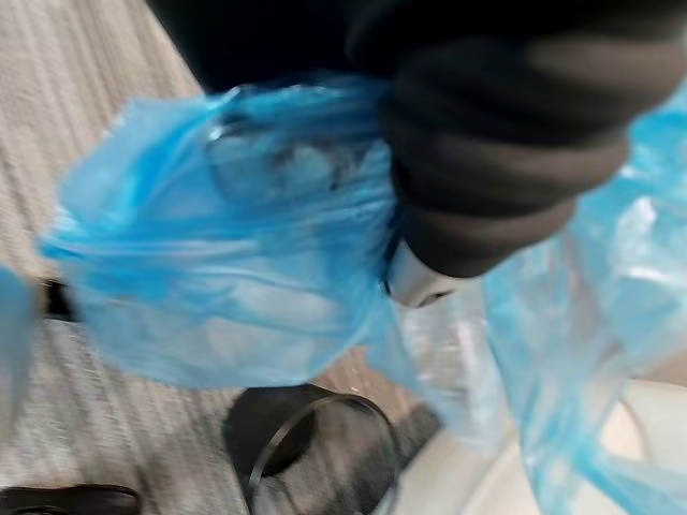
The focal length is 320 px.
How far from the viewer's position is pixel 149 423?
515mm

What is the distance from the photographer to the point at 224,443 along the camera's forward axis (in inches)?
21.51

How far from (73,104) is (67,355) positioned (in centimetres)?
37.5

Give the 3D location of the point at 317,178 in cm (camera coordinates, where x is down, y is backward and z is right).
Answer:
(-2.5, -9.0, -1.0)

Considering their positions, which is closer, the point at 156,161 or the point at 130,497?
the point at 156,161

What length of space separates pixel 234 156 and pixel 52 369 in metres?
0.563

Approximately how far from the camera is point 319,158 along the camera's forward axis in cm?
8.8

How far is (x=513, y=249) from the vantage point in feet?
0.203

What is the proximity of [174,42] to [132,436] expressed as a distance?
23.79 inches

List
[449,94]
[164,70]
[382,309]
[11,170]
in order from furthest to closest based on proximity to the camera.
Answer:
[164,70] → [11,170] → [382,309] → [449,94]

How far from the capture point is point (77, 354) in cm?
47.2

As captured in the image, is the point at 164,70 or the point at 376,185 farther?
the point at 164,70

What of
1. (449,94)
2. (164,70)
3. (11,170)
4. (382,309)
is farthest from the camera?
(164,70)

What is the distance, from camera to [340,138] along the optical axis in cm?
8.5

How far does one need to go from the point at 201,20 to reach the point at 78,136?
0.585m

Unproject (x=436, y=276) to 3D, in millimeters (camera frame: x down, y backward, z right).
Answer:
(2, -74, 19)

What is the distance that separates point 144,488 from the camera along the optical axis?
0.505 metres

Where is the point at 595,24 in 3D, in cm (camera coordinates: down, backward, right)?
(-2.7, -3.6, 2.7)

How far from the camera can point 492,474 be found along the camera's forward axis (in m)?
0.476

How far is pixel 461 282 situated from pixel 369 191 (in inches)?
1.35

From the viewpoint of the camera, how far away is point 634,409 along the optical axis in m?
0.610

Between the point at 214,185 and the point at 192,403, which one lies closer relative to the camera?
the point at 214,185

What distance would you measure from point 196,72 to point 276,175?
34 millimetres
